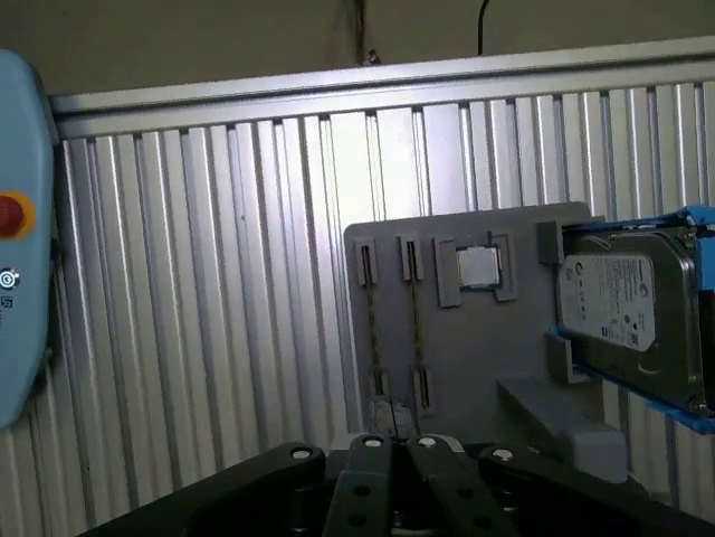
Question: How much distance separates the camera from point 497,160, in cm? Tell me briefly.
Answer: From where the picture was taken, point 497,160 is about 37.1 centimeters away.

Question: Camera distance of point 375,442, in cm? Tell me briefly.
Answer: Point 375,442 lies at roughly 11.3 centimeters from the camera.

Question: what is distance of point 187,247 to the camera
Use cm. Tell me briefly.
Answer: The camera sees point 187,247 at a depth of 37.4 centimeters.

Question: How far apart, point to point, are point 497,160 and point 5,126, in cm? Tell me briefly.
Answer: Going straight from point 497,160 to point 5,126 covers 38.8 centimeters.

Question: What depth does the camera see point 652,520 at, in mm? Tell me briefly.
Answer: Measured from the camera, point 652,520 is 76 millimeters away.

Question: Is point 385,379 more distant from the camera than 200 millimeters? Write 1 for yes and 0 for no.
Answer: 1

